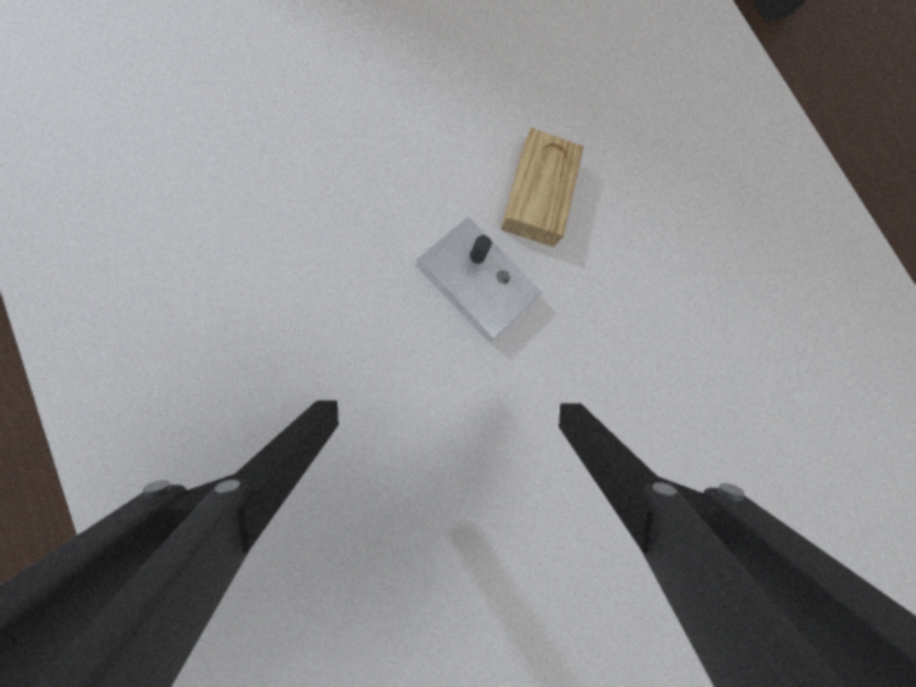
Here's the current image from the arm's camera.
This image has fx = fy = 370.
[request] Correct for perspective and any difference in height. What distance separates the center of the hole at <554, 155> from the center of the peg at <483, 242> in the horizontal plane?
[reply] 0.081 m
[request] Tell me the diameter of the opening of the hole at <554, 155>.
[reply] 0.017 m
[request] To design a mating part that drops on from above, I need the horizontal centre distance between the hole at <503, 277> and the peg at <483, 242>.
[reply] 0.019 m
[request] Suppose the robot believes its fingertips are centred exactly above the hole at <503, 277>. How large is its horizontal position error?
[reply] 0.084 m
